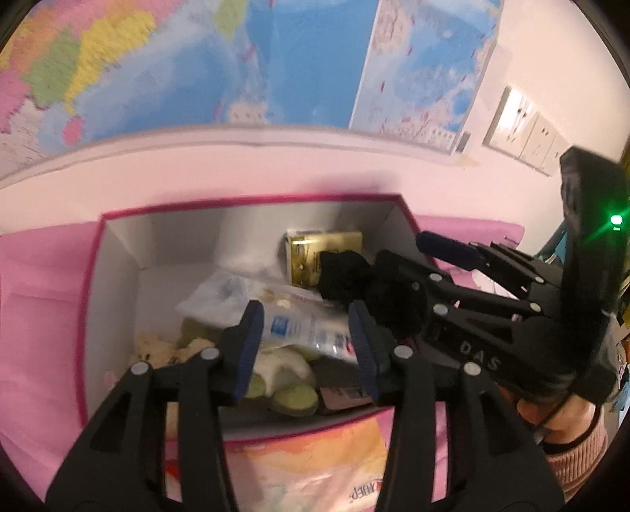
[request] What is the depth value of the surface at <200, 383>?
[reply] About 0.062 m.
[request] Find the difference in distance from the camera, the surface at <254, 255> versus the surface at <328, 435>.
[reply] About 0.124 m.
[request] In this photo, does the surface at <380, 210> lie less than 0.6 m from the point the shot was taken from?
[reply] Yep.
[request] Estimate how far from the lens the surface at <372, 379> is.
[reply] About 0.074 m.
